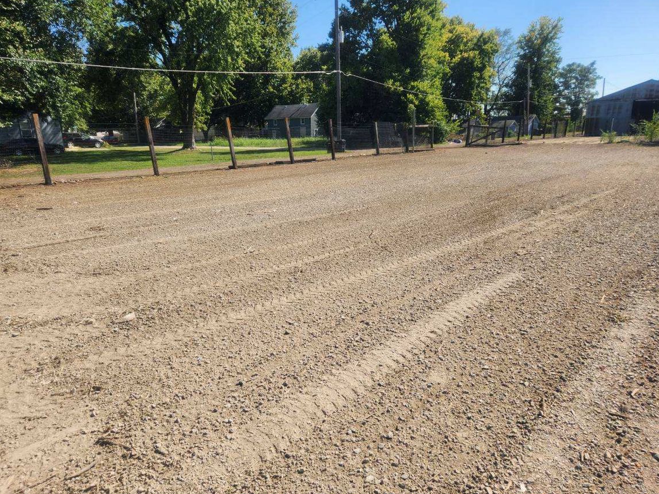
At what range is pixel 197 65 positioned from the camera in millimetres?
24253

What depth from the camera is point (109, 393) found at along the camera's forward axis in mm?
2303

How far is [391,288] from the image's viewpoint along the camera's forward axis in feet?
12.0

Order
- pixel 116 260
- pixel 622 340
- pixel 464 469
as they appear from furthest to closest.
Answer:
pixel 116 260
pixel 622 340
pixel 464 469

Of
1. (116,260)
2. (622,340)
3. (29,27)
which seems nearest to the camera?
(622,340)

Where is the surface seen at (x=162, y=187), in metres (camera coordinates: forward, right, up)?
(10.55, -4.60, 1.65)

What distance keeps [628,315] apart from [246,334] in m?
3.07

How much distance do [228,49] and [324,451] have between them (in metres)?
26.9

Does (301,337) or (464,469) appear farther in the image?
(301,337)

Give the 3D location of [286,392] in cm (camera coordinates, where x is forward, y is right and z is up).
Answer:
(229, -25, -87)

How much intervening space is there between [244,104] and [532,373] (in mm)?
57725

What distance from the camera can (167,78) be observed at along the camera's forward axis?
107 feet

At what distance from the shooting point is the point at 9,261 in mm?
4542

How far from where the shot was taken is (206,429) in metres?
2.01

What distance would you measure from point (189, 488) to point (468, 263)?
352cm

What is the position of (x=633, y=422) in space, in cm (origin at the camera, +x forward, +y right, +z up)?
(200, 162, -94)

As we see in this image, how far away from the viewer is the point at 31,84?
18813mm

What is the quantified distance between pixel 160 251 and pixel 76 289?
1199 mm

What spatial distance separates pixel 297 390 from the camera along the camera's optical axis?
2.31m

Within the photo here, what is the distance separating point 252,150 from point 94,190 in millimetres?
20804

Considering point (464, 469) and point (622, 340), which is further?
point (622, 340)

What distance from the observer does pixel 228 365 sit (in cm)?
254

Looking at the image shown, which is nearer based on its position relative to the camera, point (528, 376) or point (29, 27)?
point (528, 376)
